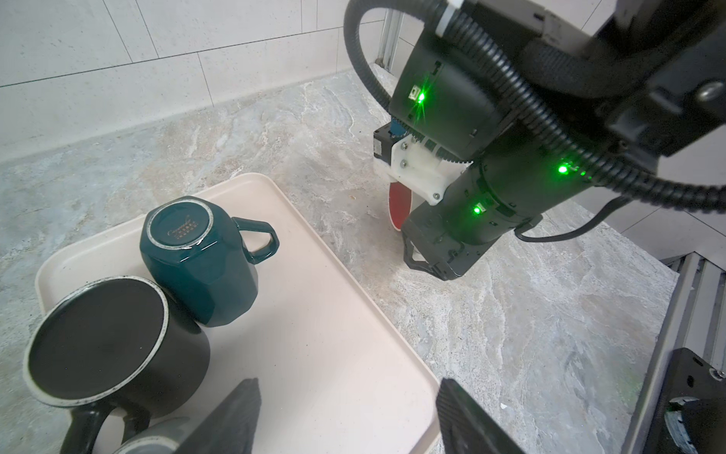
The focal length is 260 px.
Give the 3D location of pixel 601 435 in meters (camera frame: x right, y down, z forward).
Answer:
(0.244, 0.200, 0.268)

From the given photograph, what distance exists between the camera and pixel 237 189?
36.1cm

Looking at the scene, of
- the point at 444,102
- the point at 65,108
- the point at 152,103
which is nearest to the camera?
the point at 444,102

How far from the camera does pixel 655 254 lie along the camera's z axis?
486 mm

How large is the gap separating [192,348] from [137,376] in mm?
52

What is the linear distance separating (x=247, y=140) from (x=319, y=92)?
20.3 centimetres

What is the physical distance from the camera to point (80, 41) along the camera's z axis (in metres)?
0.336

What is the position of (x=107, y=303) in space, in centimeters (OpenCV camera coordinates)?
(-17.5, 4.9, 16.6)

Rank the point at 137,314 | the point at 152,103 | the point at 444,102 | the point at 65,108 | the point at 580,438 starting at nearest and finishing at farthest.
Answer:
1. the point at 444,102
2. the point at 137,314
3. the point at 580,438
4. the point at 65,108
5. the point at 152,103

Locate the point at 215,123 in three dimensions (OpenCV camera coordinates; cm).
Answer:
(-25.7, -16.7, 44.1)

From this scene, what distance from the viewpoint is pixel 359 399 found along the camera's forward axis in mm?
242

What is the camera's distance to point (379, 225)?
0.373 metres

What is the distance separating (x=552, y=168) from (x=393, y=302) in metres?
0.209

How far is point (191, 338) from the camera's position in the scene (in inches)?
7.77

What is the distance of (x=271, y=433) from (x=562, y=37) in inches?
12.42

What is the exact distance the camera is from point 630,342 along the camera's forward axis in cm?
33.9

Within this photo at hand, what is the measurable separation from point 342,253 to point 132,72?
1.369 feet

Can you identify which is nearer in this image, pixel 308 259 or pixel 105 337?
pixel 105 337

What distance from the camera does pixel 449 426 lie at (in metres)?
0.080

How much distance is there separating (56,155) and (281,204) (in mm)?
325

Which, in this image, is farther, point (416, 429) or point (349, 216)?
point (349, 216)

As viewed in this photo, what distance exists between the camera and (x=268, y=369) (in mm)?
242
